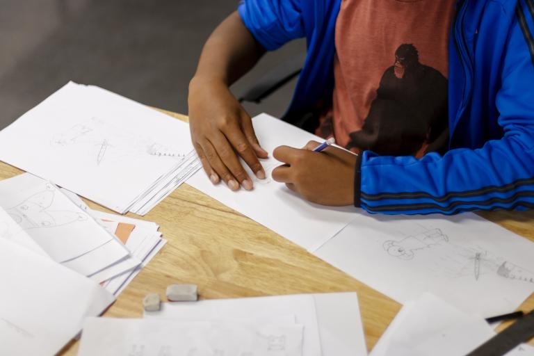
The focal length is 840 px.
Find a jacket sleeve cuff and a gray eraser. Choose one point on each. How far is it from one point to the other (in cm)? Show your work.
Jacket sleeve cuff: at (357, 181), depth ≈ 130.8 cm
Gray eraser: at (182, 293), depth ≈ 118.7 cm
Gap in the image plane ≈ 30.2 cm
Depth gap = 130.8 − 118.7 = 12.1 cm
Straight-line distance = √(gap in the image plane² + depth gap²) = √(30.2² + 12.1²) = 32.5 cm
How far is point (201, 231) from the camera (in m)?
1.285
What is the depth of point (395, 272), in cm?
123.0
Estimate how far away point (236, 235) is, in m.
1.279
